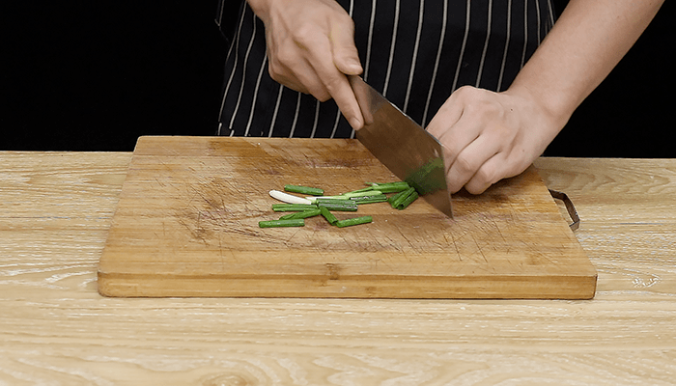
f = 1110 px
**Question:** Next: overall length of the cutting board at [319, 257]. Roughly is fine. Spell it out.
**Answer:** Forty-six centimetres

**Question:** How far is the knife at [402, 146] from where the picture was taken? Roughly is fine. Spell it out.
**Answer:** One hundred twenty centimetres

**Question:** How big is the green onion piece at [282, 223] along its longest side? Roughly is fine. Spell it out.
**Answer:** Five centimetres

